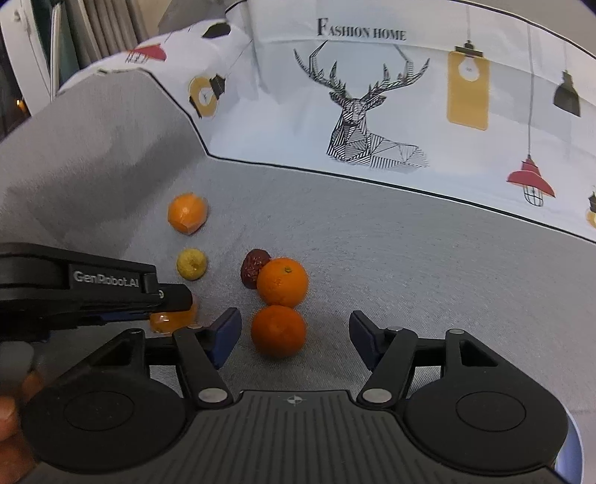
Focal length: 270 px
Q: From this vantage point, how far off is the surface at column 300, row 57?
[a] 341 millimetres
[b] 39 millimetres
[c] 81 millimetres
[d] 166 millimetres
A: a
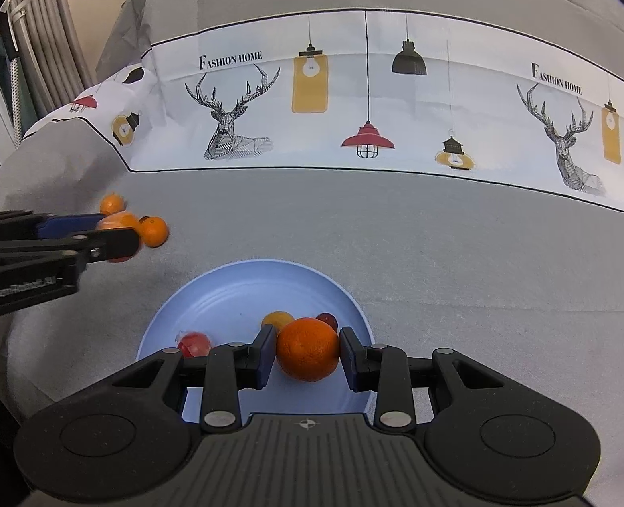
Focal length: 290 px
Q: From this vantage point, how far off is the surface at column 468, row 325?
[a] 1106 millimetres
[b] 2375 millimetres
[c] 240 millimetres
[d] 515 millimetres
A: c
